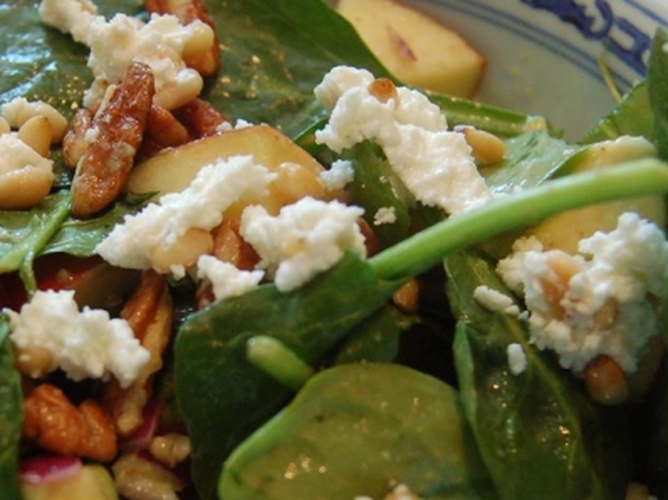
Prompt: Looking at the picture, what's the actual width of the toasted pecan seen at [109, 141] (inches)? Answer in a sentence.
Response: The breadth of the toasted pecan seen at [109, 141] is about 0.5 inches.

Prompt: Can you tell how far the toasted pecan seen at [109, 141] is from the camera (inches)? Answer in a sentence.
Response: Relative to the camera, the toasted pecan seen at [109, 141] sits at a depth of 10.4 inches.

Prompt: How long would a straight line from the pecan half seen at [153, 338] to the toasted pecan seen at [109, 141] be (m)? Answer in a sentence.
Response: The distance separating the pecan half seen at [153, 338] and the toasted pecan seen at [109, 141] is roughly 0.042 metres.

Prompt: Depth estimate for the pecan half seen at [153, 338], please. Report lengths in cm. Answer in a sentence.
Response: The depth of the pecan half seen at [153, 338] is 24.3 centimetres.

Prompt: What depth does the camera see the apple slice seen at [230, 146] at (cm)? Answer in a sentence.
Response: The range from the camera to the apple slice seen at [230, 146] is 26.0 centimetres.

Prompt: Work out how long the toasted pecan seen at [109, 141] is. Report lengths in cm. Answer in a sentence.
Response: A ruler laid along the toasted pecan seen at [109, 141] would read about 3.0 centimetres.

